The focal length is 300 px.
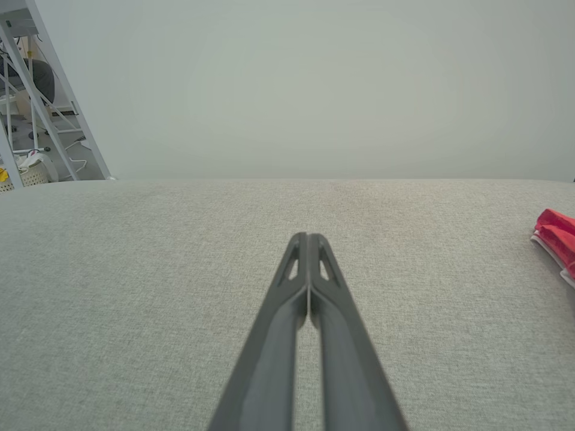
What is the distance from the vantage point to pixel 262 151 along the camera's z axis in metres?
0.60

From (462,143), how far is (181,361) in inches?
22.16

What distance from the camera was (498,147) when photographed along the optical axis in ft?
1.72

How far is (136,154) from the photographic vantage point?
651mm

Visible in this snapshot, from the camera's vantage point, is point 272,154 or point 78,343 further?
point 272,154

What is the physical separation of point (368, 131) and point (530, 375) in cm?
44.8

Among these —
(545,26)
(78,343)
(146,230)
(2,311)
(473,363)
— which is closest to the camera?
(473,363)

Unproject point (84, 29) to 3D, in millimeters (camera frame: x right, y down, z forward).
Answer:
(-371, -340, 530)

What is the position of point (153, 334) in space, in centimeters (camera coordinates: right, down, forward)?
(-10.5, 9.3, 23.3)

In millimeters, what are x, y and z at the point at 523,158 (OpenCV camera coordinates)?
(443, -106, 527)

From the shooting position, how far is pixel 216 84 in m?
0.54

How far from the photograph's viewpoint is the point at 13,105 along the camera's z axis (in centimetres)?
201.5

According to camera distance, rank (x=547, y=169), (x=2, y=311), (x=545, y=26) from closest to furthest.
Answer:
(x=2, y=311) < (x=545, y=26) < (x=547, y=169)

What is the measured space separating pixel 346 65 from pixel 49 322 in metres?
0.52

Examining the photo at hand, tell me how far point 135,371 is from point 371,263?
0.674 ft

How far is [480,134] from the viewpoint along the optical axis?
0.52 meters

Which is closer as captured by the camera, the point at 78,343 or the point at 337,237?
the point at 78,343

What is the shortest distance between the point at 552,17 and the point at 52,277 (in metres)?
0.75

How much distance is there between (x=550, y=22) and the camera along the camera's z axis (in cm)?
41.3

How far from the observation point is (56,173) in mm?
1343

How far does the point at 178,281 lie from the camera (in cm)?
27.6

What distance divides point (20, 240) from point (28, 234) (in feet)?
0.04

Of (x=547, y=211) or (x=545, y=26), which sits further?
(x=545, y=26)
